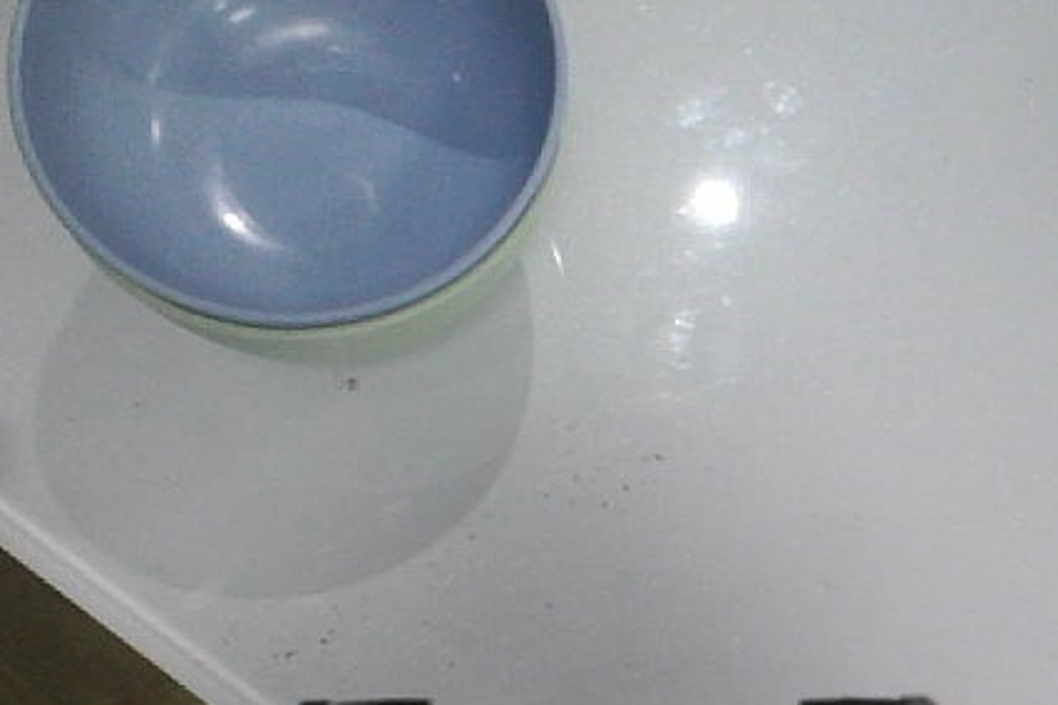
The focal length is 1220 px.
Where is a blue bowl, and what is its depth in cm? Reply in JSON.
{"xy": [289, 103], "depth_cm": 36.3}
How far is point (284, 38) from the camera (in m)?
0.360
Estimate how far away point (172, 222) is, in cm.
34.0
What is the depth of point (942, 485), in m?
0.352
